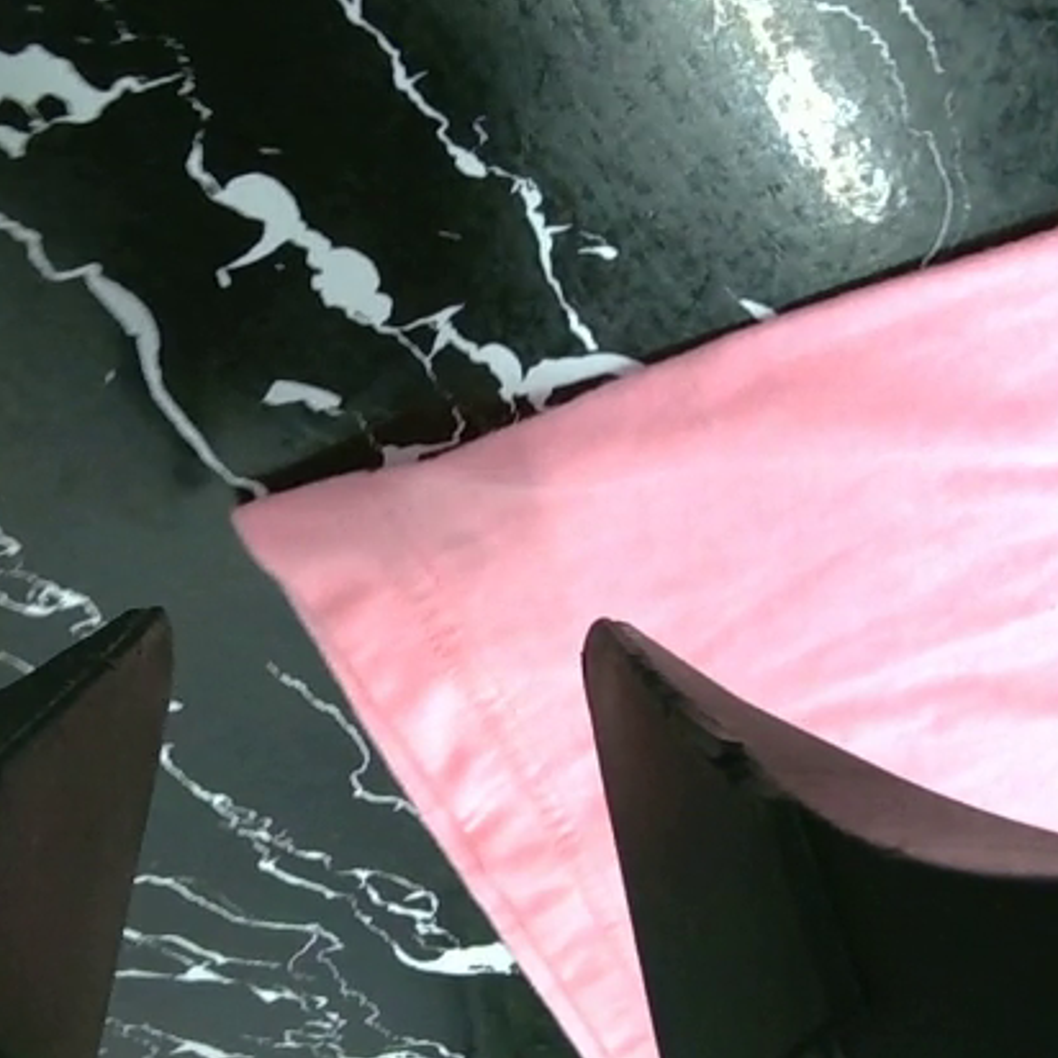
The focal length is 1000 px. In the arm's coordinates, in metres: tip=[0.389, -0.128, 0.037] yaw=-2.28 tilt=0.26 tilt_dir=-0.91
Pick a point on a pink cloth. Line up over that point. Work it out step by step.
Pink cloth: pixel (910, 509)
Spot straight below the gripper: (374, 561)
Error right in the picture ~ 0.090 m
Error up in the picture ~ 0.007 m
Picture right, in the arm's axes = (cos(yaw), sin(yaw)) = (cos(-2.28), sin(-2.28)) = (-0.651, -0.759)
Picture up, in the arm's axes = (-sin(yaw), cos(yaw)) = (0.759, -0.651)
Move = error right * picture right + error up * picture up = 0.090 * (-0.651, -0.759) + 0.007 * (0.759, -0.651) = (-0.053, -0.073) m
New position = tip + move = (0.389, -0.128) + (-0.053, -0.073) = (0.336, -0.201) m
Distance to move = sqrt((-0.053)**2 + (-0.073)**2) = 0.090 m
Lined up to begin with (within 0.02 m)? 0.090 >= 0.02, so no
